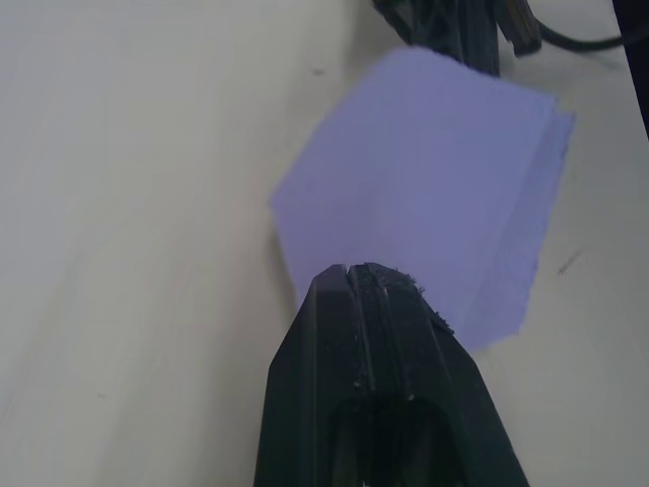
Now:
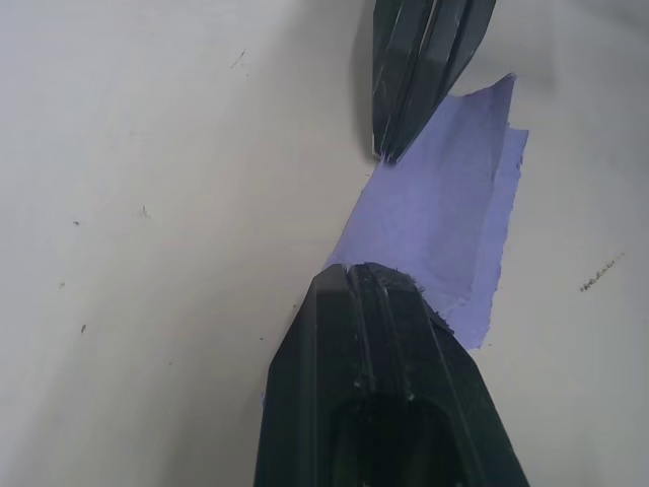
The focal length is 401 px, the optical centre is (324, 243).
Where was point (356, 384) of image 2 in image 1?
on the gripper
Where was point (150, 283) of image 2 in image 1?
[271, 312]
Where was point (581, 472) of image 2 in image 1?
[576, 400]
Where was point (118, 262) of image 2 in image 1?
[247, 301]
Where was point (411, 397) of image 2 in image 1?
on the gripper
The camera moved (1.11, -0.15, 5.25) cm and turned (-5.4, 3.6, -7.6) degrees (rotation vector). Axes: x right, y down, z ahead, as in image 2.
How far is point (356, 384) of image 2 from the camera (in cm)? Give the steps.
Match in image 1: it moves with the camera, so can't triangulate
Depth: about 5.6 cm
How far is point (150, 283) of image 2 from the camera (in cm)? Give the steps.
Match in image 1: (271, 312)
Lens distortion: small
With the camera's turn undone = (271, 312) rotated by (5.4, -3.6, 7.6) degrees = (240, 265)
Shift in x = 240 - 150 = 90 px
Pixels from centre = 240 - 324 = -84 px
Depth = (focal length * move right - pixels from centre * move ahead) / shift = (401 * 1.11 - (-84) * 5.25) / 90 = (445.11 - (-441)) / 90 = 886.11 / 90 = 9.8 cm
